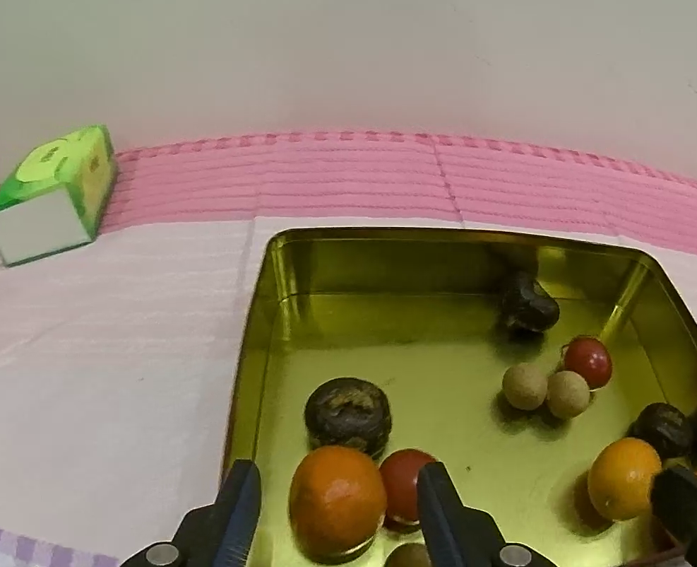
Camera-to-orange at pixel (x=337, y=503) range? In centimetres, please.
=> Roughly 13.4 cm.
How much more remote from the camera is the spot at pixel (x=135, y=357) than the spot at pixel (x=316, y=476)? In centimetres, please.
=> Roughly 9.0 cm.
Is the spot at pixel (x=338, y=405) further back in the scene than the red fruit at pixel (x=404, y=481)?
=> Yes.
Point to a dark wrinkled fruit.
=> (x=348, y=414)
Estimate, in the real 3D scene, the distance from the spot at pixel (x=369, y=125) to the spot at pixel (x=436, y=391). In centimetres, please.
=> Roughly 31.5 cm.
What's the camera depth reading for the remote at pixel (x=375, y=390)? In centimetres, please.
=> I don't see a remote.
